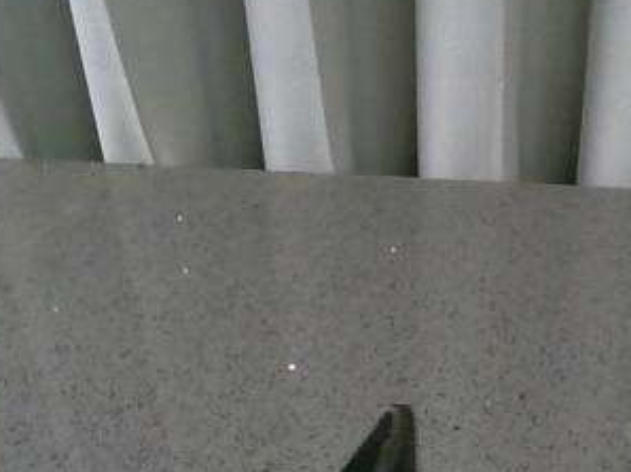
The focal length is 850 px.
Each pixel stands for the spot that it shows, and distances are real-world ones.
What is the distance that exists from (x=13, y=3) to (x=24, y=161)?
13.7cm

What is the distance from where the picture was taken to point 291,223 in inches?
25.43

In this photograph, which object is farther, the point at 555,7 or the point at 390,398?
the point at 555,7

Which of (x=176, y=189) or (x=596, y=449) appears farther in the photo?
(x=176, y=189)

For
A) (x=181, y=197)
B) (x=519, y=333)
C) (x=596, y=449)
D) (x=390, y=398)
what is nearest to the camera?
(x=596, y=449)

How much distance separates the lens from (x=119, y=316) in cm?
55.3

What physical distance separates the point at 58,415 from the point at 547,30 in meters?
0.434

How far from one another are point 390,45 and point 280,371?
0.307 metres

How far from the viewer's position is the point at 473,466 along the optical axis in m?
0.408

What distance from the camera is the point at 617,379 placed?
1.494 feet

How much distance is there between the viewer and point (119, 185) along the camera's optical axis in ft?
2.378

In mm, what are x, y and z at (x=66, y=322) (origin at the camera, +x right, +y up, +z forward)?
(-152, -54, 550)

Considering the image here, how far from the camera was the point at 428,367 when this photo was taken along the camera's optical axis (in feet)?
1.574

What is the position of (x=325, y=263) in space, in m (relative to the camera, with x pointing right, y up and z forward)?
(0.008, -0.019, 0.589)

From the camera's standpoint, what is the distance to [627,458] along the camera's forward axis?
403 millimetres

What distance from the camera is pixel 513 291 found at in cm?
54.1

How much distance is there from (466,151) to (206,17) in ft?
0.764

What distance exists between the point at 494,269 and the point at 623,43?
200 millimetres

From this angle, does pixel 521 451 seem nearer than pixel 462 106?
Yes

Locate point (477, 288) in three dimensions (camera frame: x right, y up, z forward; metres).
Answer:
(0.107, -0.035, 0.547)

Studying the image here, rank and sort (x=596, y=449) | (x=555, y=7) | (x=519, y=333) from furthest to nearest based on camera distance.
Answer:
(x=555, y=7), (x=519, y=333), (x=596, y=449)

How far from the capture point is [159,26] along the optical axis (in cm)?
67.8

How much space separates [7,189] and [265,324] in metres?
0.309
